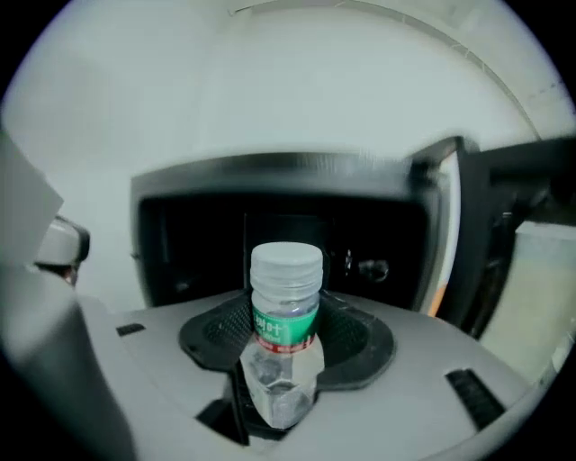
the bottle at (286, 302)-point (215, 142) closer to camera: The bottle at (286, 302).
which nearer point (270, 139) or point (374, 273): Point (374, 273).
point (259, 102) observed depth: 0.427 meters.
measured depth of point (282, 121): 0.425 meters.
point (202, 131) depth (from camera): 0.434 meters.
